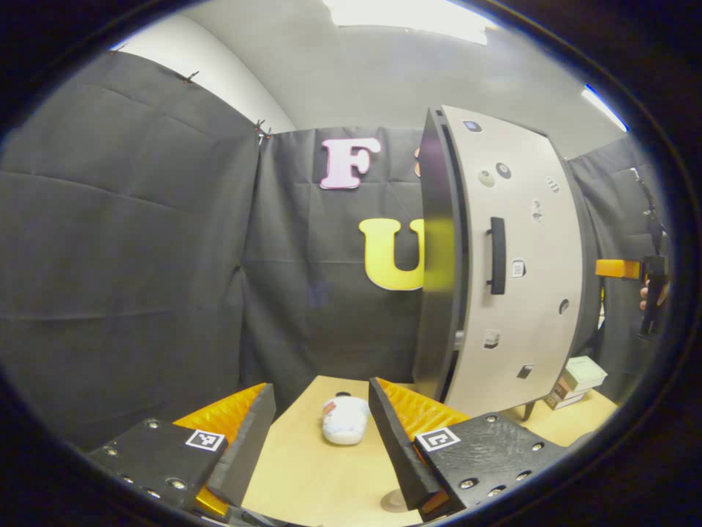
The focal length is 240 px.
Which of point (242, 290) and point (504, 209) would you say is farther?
point (242, 290)

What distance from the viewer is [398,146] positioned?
42.78 inches

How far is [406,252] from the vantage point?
95.6cm

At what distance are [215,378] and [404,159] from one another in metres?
1.45

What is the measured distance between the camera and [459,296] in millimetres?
436

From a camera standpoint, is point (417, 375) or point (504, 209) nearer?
point (504, 209)

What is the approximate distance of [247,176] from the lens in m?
1.06

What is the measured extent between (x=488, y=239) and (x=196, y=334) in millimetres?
967

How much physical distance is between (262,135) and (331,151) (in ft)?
1.62

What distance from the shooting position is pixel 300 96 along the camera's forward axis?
205.2 cm

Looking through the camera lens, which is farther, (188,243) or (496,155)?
(188,243)

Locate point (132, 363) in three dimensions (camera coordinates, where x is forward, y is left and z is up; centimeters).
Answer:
(40.3, 63.6, -34.5)

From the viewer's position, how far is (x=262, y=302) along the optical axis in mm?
985

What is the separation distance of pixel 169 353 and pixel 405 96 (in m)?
3.05

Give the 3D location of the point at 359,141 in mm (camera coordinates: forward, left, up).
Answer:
(1097, -65, 735)

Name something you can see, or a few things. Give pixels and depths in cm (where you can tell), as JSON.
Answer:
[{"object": "bench", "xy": [308, 476]}, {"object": "dark cabinet", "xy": [436, 257], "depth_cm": 61.1}]

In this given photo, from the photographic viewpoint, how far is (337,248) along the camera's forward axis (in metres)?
1.00

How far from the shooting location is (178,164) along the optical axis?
61.8 centimetres
